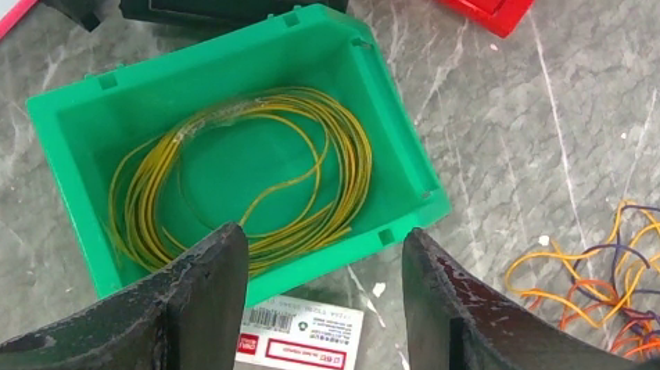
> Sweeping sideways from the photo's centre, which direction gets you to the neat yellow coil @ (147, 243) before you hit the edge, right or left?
left
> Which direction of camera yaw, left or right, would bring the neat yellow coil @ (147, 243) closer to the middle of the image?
left
